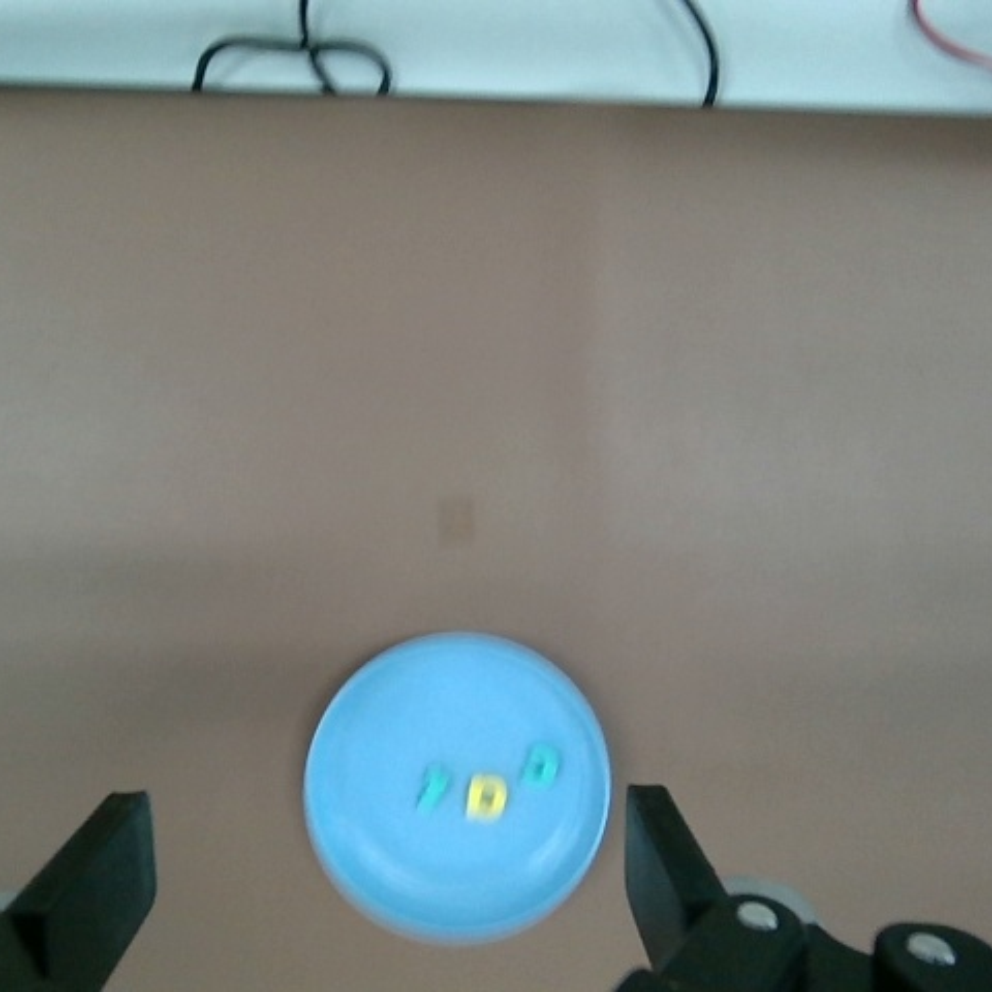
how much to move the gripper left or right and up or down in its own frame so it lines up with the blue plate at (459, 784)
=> 2.0 cm right, 15.8 cm down.
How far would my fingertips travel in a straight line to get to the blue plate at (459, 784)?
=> 39.4 cm.
